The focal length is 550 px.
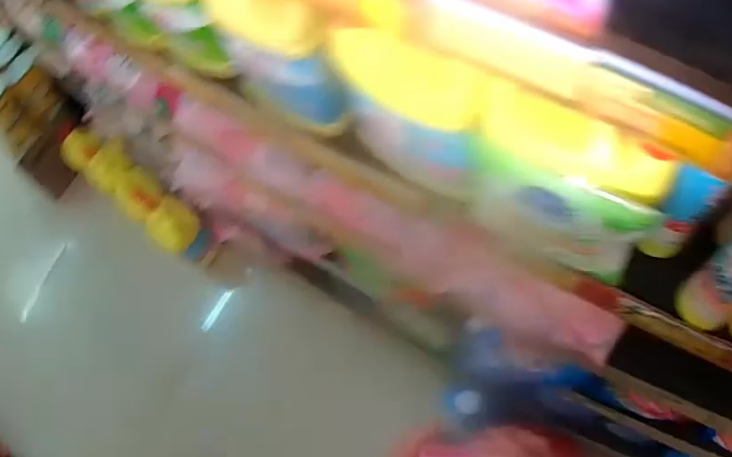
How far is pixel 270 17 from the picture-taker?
0.458m

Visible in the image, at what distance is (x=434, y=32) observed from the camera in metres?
0.296

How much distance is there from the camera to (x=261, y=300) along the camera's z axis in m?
1.818

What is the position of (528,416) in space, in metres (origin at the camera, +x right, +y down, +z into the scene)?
(0.352, 0.433, 1.162)

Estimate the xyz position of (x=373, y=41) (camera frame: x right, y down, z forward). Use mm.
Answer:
(2, -140, 399)

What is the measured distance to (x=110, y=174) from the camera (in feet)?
5.730

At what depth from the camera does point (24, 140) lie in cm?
174.5

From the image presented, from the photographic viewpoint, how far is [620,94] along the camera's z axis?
0.814 feet

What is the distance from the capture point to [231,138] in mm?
929

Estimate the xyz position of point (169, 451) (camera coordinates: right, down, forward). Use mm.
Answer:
(-813, 871, 1966)

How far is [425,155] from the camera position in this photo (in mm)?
477

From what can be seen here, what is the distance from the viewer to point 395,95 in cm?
42.7
